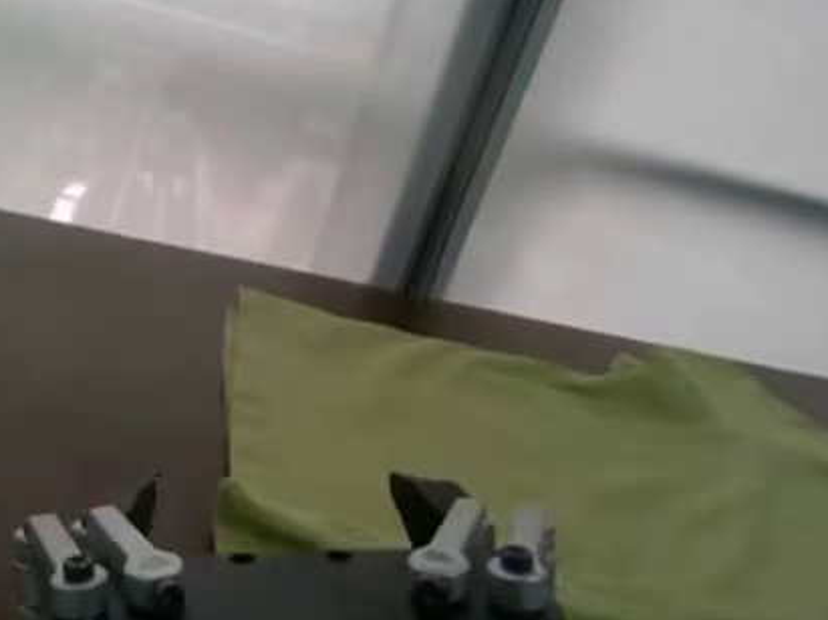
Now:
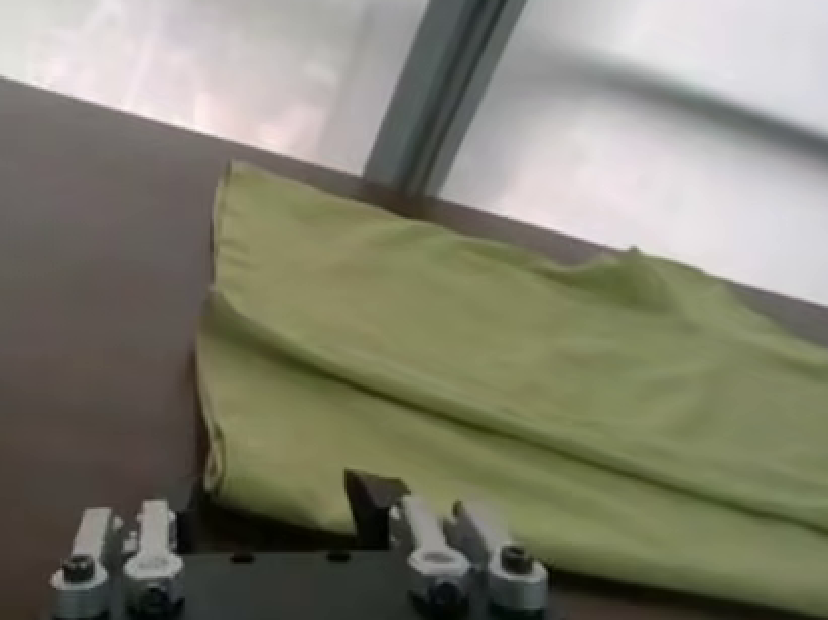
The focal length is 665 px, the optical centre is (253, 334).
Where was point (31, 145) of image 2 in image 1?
[37, 287]
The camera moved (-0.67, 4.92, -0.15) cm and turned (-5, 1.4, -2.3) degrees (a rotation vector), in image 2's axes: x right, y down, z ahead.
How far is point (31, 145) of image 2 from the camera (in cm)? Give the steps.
Same point in image 1: (37, 287)
Lens distortion: small
Without the rotation = (37, 287) rotated by (5, -1.4, 2.3) degrees = (20, 218)
Disparity in y = 218 - 145 = 73 px
Pixels from centre = 218 - 334 = -116 px
Depth = (focal length * move down - pixels from centre * move ahead) / disparity = (665 * 4.92 - (-116) * (-0.15)) / 73 = (3271.8 - 17.4) / 73 = 3254.4 / 73 = 44.6 cm
